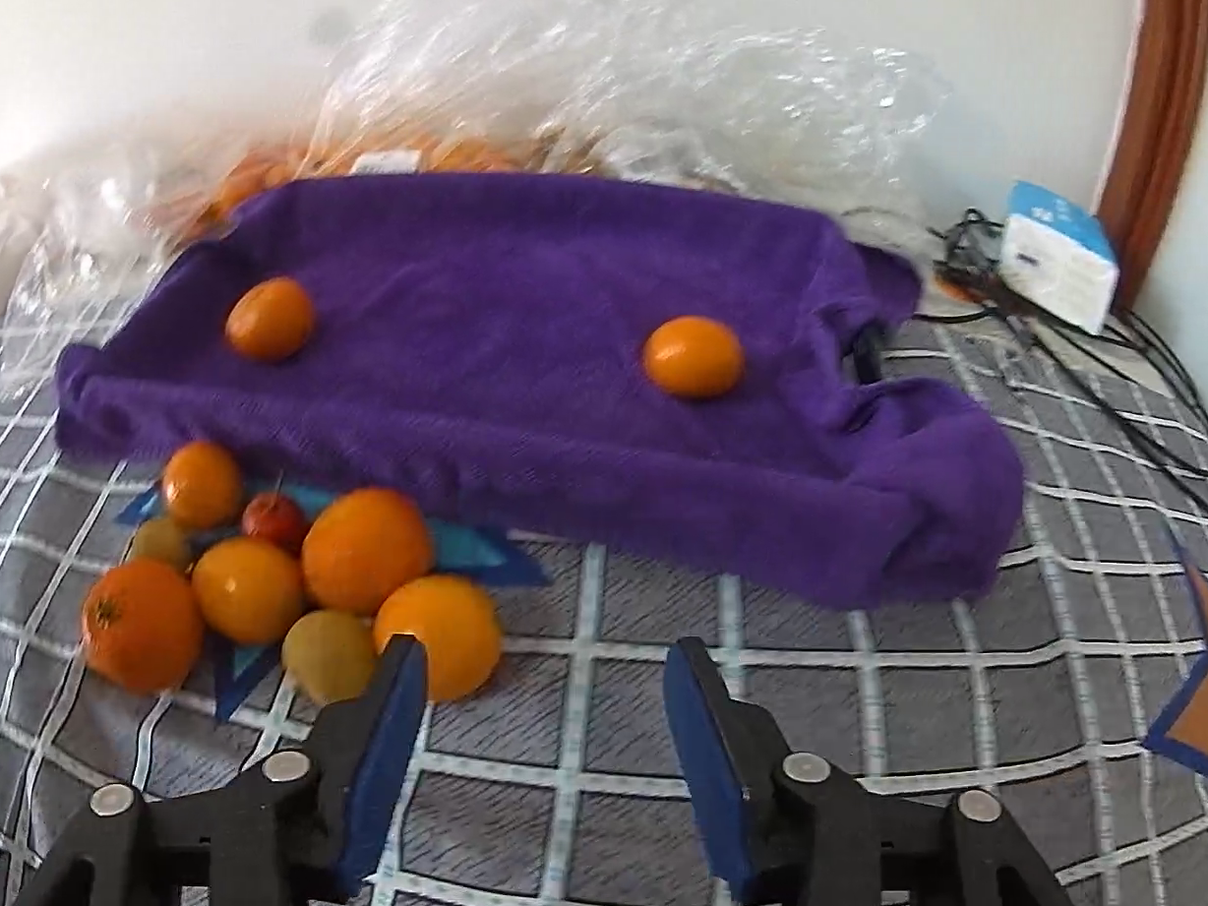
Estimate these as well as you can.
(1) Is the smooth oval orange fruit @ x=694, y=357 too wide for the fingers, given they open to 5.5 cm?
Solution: No
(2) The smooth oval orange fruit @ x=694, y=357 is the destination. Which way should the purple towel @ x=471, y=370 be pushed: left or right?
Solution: right
